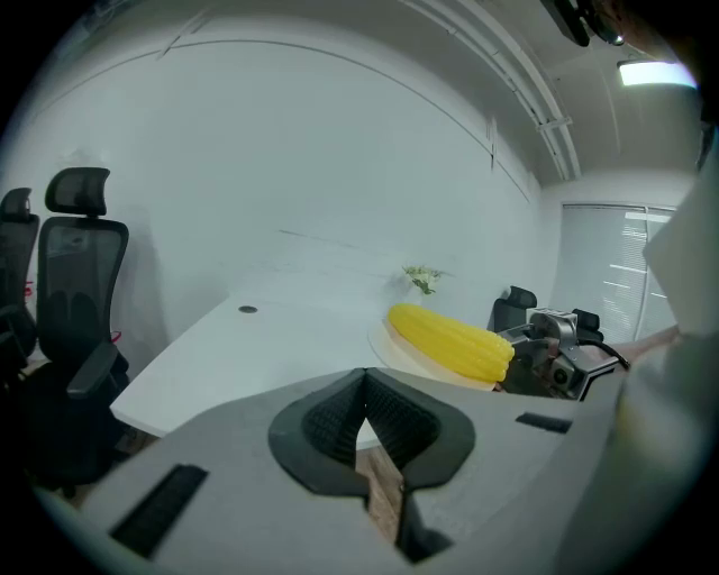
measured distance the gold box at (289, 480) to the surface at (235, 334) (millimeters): Gold box not visible.
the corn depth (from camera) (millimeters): 158
